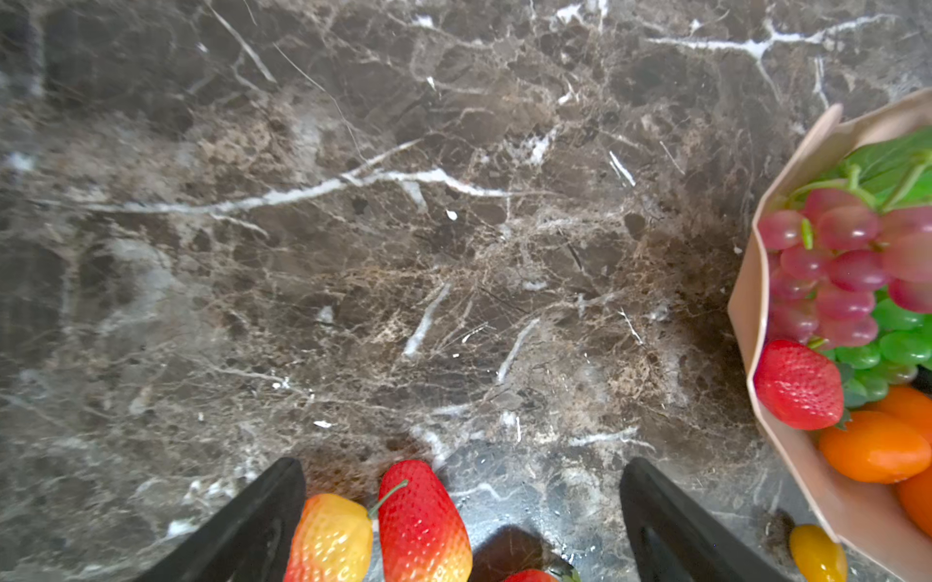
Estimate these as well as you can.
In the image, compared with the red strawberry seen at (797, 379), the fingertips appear lower.
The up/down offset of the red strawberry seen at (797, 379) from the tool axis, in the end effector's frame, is 0.02 m down.
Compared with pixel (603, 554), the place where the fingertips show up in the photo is higher.
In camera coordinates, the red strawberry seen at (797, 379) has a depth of 0.16 m.
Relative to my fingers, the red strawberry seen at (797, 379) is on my right.
